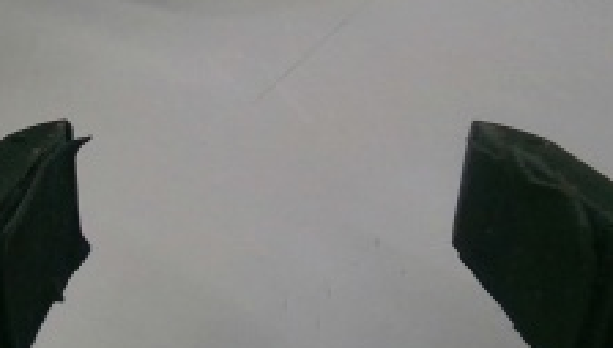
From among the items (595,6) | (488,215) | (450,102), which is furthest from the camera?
(595,6)

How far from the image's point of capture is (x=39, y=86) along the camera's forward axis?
259mm

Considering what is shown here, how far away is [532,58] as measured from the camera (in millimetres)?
249

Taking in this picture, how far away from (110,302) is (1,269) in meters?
0.110

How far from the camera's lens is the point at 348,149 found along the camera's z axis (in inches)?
8.48

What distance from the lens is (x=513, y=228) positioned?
0.299 feet

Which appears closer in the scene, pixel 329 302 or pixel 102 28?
pixel 329 302

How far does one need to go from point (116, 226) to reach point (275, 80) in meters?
0.094

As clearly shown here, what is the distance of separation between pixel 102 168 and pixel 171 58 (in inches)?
2.97

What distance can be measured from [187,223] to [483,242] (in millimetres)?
116

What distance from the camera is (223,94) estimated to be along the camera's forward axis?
244 millimetres

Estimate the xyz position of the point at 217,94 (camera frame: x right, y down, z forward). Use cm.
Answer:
(-3.8, -3.3, 24.5)

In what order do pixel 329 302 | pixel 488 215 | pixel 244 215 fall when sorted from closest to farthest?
pixel 488 215 < pixel 329 302 < pixel 244 215

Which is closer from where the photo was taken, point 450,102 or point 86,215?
point 86,215

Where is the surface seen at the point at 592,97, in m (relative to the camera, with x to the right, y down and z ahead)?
(0.101, -0.028, 0.228)

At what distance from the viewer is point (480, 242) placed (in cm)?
9.9

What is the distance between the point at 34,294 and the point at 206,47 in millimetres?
210

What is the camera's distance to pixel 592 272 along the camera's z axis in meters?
0.077

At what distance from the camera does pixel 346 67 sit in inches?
9.98

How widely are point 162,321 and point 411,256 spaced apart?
0.243 ft

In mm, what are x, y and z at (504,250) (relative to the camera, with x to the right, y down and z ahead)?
(29, 11, 94)

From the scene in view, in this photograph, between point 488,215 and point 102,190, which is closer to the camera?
point 488,215

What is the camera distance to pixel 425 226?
0.617ft
